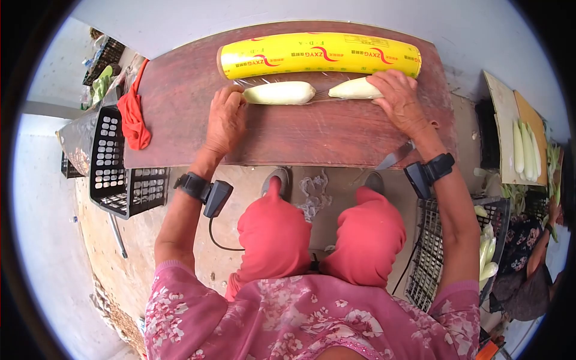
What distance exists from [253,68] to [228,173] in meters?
0.459

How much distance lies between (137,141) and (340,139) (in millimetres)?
535

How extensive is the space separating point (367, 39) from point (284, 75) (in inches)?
7.81

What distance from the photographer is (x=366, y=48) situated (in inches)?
9.99

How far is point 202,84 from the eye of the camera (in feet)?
1.226

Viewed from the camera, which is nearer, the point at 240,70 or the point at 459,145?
the point at 240,70

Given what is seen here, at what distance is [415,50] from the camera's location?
0.778ft

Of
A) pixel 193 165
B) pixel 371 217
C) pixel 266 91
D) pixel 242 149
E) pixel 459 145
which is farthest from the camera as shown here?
pixel 459 145

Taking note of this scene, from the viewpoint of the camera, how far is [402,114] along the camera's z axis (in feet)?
0.876

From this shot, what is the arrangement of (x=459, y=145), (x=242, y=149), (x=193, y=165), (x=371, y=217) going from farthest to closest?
1. (x=459, y=145)
2. (x=242, y=149)
3. (x=193, y=165)
4. (x=371, y=217)

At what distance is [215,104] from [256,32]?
0.266 metres

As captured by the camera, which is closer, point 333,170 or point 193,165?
point 193,165

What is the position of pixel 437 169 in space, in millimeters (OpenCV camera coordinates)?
(238, -27, 240)

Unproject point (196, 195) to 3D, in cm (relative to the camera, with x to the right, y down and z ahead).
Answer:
(-17.1, 1.7, 29.0)

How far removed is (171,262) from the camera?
0.682 feet

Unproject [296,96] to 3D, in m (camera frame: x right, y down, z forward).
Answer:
(0.003, -0.166, 0.315)

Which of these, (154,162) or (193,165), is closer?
(193,165)

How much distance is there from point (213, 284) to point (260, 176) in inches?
22.60

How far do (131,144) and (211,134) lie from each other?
339mm

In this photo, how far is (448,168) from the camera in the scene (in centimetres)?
23.1

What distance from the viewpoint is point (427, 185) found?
270 millimetres

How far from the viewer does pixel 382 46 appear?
0.248 m

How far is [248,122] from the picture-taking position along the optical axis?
379 millimetres
